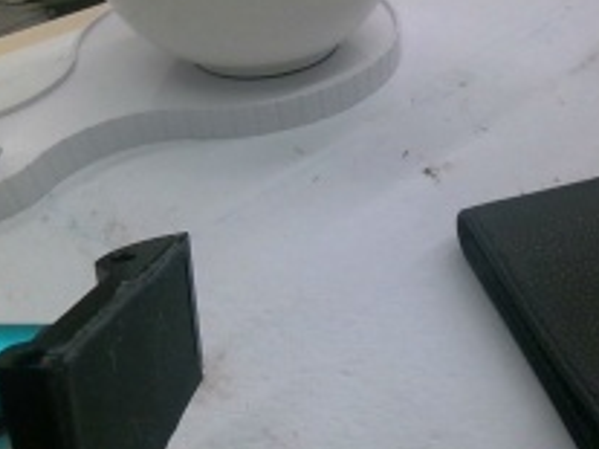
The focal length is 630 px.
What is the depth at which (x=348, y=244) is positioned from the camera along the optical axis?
23.1 cm

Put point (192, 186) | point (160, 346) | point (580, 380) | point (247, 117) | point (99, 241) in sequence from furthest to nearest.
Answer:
point (247, 117)
point (192, 186)
point (99, 241)
point (580, 380)
point (160, 346)

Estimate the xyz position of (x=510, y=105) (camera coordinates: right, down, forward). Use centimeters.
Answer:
(10.1, -5.7, 29.2)

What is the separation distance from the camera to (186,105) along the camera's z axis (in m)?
0.291

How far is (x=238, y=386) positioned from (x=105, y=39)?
0.773ft

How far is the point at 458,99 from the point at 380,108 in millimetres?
38

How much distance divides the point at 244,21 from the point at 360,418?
16.7cm

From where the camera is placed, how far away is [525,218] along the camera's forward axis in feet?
0.678

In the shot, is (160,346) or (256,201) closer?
(160,346)

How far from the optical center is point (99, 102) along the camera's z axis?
0.300m

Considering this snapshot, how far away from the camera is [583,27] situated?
0.348 meters

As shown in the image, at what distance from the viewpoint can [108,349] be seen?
3.02 inches

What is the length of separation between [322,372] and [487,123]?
0.153 meters

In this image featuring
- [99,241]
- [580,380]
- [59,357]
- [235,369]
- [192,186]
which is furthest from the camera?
[192,186]

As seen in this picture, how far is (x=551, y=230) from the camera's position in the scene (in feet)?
0.658

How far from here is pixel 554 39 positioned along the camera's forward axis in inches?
13.35

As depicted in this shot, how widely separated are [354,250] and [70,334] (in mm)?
161

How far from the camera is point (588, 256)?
0.625ft

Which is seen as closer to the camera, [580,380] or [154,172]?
[580,380]

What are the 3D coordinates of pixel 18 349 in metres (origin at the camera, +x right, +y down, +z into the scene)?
(-0.030, 0.013, 0.071)

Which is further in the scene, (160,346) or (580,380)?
(580,380)

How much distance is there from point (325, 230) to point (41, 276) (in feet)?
0.333

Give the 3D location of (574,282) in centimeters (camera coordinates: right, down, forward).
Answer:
(8.5, 1.8, 18.3)
